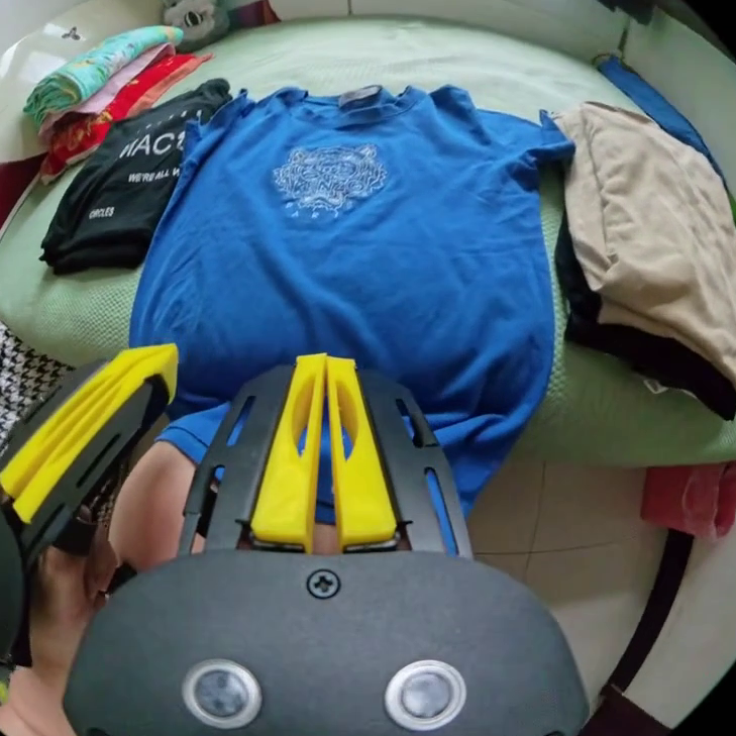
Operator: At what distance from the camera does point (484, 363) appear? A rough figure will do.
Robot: That's 234 mm.
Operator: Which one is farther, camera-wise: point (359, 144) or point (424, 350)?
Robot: The farther one is point (359, 144).
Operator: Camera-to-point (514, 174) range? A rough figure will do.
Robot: 276 mm.
